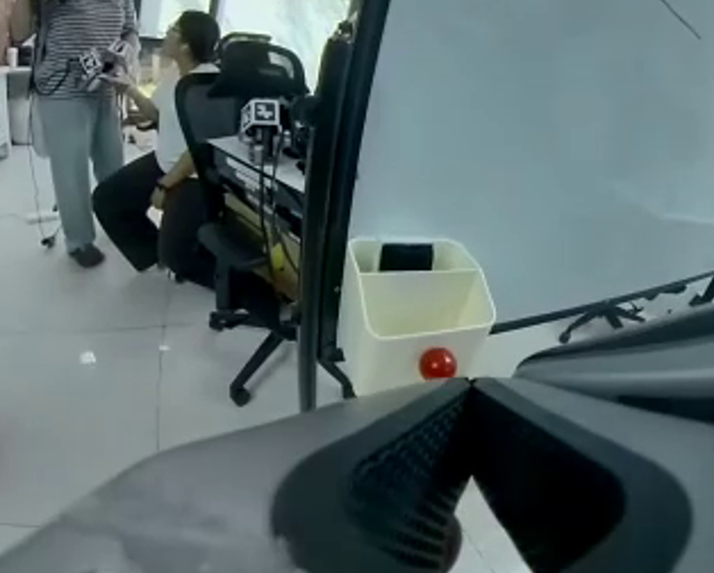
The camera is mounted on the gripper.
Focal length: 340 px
distance camera to the eraser near (405, 262): 32 centimeters
foreground pick, the point at (208, 201) vs the point at (660, 119): the point at (660, 119)
distance the point at (287, 148) to the eraser near (405, 262): 82 centimeters
camera depth of the box near (419, 317): 33 centimeters
depth reading for the point at (287, 148): 100 centimeters
